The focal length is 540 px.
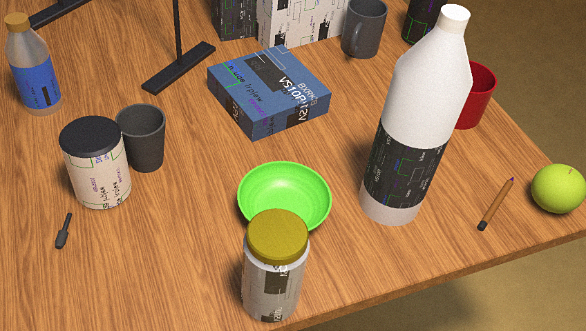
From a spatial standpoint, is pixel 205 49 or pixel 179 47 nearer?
pixel 179 47

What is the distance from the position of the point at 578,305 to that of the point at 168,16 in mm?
1325

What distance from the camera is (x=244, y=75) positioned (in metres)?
0.875

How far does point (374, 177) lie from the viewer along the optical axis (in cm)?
71.1

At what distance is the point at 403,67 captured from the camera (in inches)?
23.49

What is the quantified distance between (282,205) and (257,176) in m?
0.055

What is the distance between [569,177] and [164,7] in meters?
0.782

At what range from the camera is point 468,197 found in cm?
80.1

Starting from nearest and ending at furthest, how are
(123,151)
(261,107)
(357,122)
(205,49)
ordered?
(123,151), (261,107), (357,122), (205,49)

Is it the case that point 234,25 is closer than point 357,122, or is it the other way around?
point 357,122

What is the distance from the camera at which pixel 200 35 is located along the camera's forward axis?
1.014m

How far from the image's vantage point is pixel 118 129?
2.229 ft

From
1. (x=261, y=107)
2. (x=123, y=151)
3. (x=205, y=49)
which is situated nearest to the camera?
(x=123, y=151)

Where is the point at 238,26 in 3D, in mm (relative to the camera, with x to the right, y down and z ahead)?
(-101, -255, 995)

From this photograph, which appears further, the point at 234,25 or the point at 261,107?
the point at 234,25

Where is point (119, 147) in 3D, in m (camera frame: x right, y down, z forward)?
(-0.216, -0.022, 0.674)

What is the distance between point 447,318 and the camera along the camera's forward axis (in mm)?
1453

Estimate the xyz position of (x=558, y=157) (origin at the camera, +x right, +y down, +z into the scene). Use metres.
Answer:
(0.937, -0.028, 1.918)

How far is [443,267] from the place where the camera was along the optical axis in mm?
715

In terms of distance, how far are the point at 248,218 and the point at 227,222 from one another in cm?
4.6

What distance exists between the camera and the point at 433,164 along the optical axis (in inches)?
26.38

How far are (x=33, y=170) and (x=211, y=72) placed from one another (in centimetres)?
30.3

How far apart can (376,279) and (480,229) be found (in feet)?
0.583
